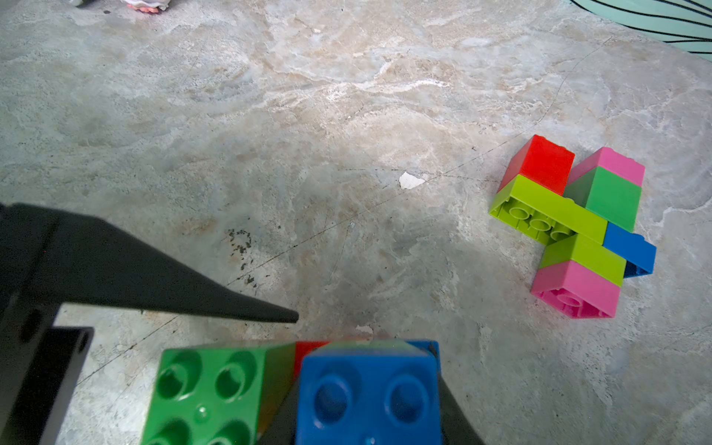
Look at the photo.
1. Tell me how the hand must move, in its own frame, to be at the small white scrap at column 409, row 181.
1.5 in right / 0.8 in up / 5.5 in forward.
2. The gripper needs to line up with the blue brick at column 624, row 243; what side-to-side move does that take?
7.0 in right.
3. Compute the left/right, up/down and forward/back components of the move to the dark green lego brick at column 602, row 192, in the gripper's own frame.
6.9 in right / 0.9 in up / 4.4 in forward.
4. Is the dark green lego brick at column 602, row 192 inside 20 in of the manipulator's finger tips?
Yes.
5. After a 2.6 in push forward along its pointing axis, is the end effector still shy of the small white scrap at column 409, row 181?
Yes.
